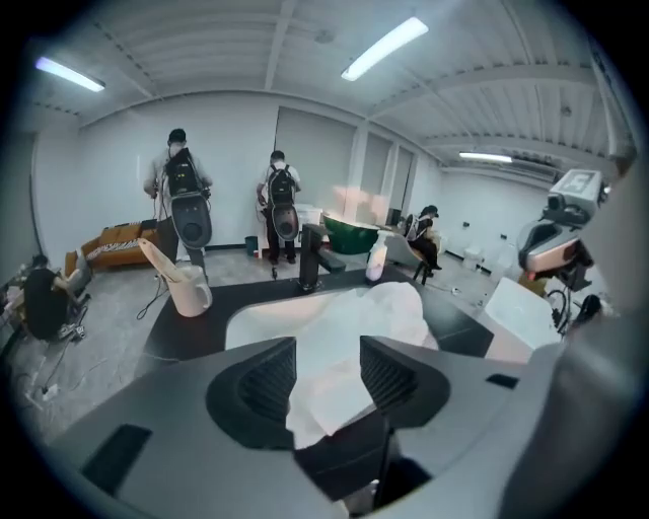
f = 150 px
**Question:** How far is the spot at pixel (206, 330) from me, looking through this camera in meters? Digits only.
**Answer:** 0.26

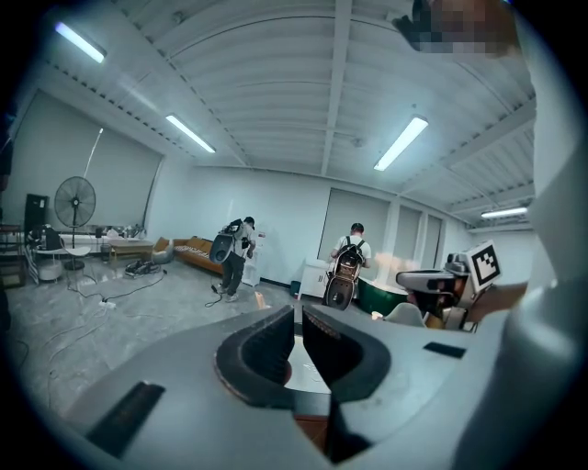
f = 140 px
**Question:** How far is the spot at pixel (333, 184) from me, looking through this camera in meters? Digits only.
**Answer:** 3.27

